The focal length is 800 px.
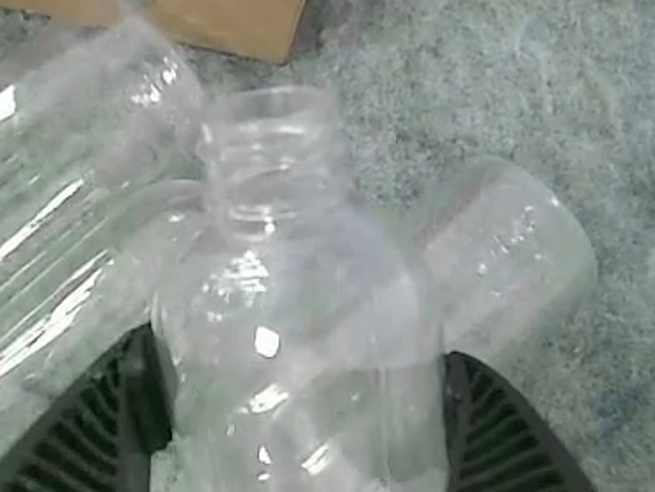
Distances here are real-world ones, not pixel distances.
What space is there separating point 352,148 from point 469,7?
5.5cm

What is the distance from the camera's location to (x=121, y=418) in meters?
0.114

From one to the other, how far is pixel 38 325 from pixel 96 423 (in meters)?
0.091

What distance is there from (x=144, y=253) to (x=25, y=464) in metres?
0.097

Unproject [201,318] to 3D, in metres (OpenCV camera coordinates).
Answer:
(-0.021, 0.012, 0.136)

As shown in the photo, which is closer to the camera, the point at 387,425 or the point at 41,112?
the point at 387,425

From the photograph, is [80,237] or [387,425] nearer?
[387,425]

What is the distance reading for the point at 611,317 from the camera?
0.212m

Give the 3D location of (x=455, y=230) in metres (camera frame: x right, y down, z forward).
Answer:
(0.030, -0.004, 0.187)

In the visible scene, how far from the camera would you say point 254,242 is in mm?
139

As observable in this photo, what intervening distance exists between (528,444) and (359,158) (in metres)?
0.116

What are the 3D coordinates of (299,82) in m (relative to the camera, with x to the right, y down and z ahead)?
(-0.008, -0.044, 0.214)

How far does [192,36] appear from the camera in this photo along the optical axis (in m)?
0.206

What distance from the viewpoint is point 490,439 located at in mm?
111

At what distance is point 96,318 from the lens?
0.636 feet

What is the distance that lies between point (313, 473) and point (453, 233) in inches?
2.88

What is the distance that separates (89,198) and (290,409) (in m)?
0.092

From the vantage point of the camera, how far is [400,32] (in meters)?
0.221

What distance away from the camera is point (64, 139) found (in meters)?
0.199

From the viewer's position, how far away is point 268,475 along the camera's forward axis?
13.6cm

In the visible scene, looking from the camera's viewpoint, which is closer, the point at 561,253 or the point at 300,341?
the point at 300,341
